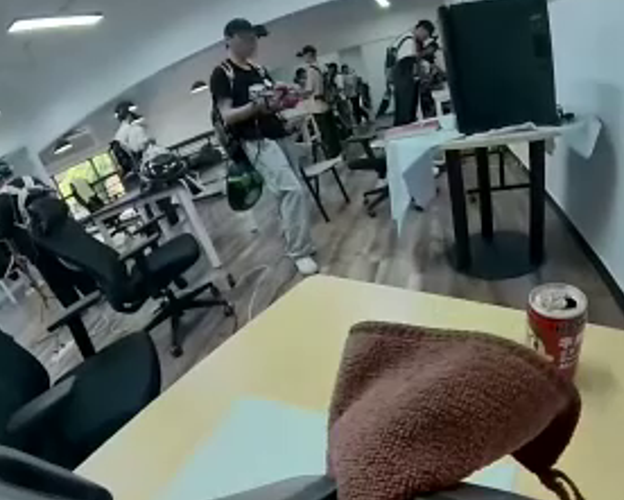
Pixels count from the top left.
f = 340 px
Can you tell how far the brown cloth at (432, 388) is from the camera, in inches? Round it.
Approximately 3in.

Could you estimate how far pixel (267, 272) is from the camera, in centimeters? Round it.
Approximately 246cm.

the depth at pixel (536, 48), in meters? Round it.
Approximately 1.00m.

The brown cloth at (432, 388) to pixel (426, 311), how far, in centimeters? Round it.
Approximately 35cm.

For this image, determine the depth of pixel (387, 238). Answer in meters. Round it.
Approximately 2.37m.

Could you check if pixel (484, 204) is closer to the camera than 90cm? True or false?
False.

